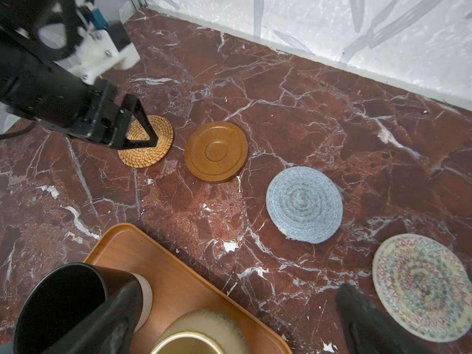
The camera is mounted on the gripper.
Q: What's the approach distance from the fingertips to the glossy brown round wooden coaster seen at (217, 144)? Reply in plain English.
A: Around 0.272 m forward.
Q: In image terms, is the tray seen at (125, 250) left of the end effector? Return a boolean.
A: True
Q: Left or right of the gripper: the glossy brown round wooden coaster seen at (217, 144)? Reply in plain English.
A: left
Q: Can you tell how far the tray seen at (125, 250) is from the camera? Reply in plain English.
A: About 0.300 m.
